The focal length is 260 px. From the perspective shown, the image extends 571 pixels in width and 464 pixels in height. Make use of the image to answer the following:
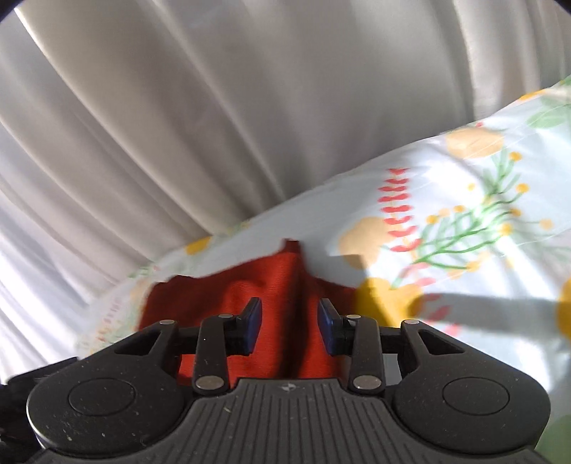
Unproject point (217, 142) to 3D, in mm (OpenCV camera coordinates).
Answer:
(-102, -135, 382)

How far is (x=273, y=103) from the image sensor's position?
1.112ft

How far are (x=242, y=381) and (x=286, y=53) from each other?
1.146 feet

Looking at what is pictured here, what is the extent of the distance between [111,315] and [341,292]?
0.556 meters

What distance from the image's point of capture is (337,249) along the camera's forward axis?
0.266 m

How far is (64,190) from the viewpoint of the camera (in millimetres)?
424

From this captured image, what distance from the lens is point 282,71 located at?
30.5cm

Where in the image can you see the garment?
(250, 286)

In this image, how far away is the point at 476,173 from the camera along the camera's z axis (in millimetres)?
207

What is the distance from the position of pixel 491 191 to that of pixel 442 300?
0.367 feet

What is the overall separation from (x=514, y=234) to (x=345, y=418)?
20.1cm

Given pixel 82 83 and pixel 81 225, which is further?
pixel 81 225

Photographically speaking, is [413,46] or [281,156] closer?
[413,46]

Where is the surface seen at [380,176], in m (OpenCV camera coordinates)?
(0.110, -0.065, 0.294)

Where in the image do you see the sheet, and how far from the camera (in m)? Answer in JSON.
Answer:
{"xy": [464, 250], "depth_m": 0.181}

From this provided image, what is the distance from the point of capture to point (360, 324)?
8.8 centimetres

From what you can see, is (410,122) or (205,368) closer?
(205,368)

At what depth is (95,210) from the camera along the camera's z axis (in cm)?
44.6

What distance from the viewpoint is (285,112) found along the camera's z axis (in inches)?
13.77
